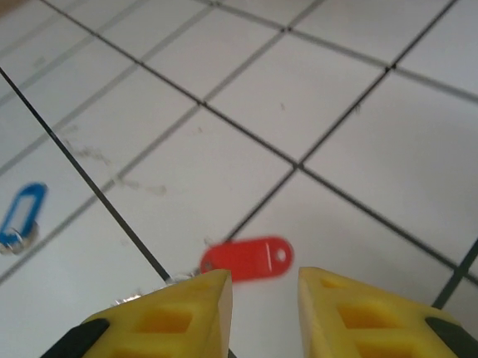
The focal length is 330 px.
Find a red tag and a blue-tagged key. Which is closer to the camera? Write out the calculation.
Red tag: pixel (248, 259), depth ≈ 17.6 cm
Blue-tagged key: pixel (20, 209), depth ≈ 23.8 cm
Depths: 17.6 < 23.8
Closer: red tag
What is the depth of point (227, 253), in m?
0.181
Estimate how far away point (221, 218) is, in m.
0.197
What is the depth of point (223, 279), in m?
0.082
